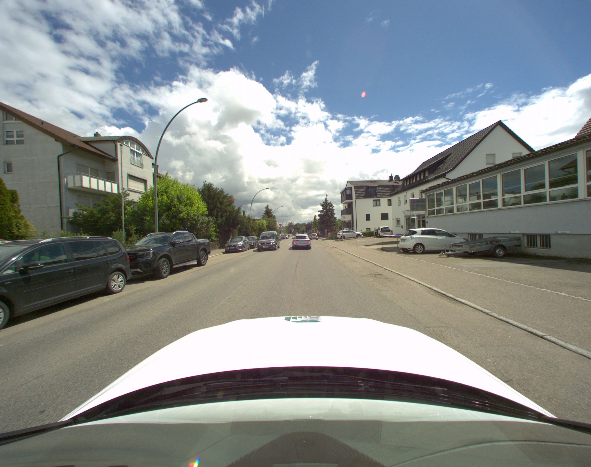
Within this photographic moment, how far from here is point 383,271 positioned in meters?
8.57

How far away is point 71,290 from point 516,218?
17.4 metres

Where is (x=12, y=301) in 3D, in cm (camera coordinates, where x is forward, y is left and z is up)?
(404, 525, -124)

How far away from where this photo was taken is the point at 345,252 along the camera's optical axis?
16.4 meters

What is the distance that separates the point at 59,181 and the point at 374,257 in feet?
82.9

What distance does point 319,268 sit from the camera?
9629 mm

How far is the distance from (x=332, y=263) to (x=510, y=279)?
20.6 feet

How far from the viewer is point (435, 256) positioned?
37.1 ft

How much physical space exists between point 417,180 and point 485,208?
808 inches

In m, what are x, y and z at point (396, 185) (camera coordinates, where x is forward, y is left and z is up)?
(44.63, -19.60, 9.21)

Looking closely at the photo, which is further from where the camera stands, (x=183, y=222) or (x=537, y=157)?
(x=183, y=222)

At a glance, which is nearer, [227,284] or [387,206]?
[227,284]

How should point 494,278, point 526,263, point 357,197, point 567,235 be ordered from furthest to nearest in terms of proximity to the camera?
point 357,197 > point 567,235 > point 526,263 > point 494,278

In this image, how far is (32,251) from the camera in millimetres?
4510

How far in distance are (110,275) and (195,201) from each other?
14036 millimetres

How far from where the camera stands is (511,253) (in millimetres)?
11300

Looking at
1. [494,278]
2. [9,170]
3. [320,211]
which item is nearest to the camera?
[494,278]

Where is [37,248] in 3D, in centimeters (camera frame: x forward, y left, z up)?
(463, 549, -35)

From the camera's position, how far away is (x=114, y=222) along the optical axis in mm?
18118

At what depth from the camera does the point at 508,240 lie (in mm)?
10560

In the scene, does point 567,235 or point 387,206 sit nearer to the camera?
point 567,235

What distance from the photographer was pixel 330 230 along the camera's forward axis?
67213 mm

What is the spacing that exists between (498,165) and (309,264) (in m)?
11.3
